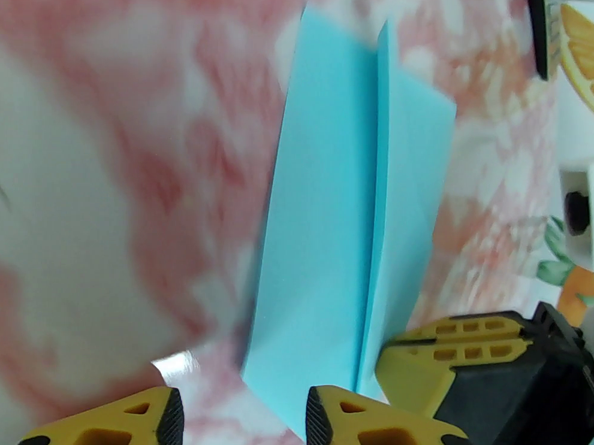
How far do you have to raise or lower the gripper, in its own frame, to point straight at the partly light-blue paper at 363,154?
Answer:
Up 4.0 centimeters.
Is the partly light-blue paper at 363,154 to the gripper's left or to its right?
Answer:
Right.
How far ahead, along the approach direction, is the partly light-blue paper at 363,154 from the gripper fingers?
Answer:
Approx. 5.5 centimeters.
